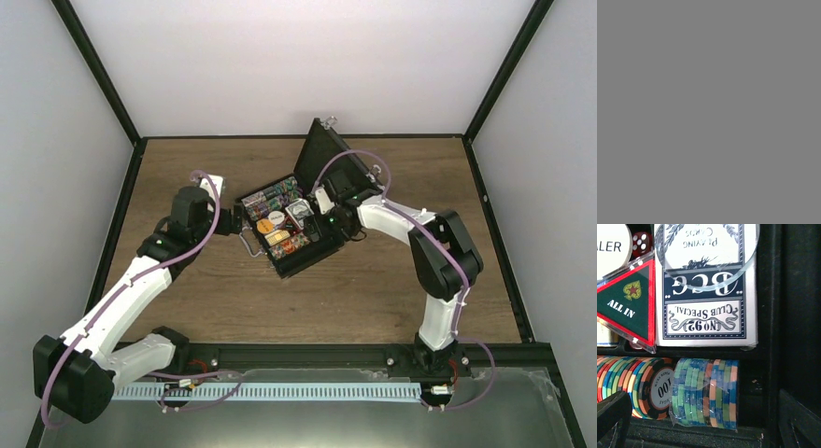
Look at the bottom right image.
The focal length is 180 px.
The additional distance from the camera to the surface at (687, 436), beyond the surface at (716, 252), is 27 millimeters.
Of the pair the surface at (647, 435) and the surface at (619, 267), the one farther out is the surface at (647, 435).
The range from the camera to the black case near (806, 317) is 101 millimeters.
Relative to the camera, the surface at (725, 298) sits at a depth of 109 millimeters.
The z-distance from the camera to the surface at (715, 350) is 116 millimeters.
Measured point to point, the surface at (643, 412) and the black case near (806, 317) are 108 millimeters apart.
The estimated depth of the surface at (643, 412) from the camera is 106 millimeters.
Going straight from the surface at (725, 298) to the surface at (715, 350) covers 33 millimeters.
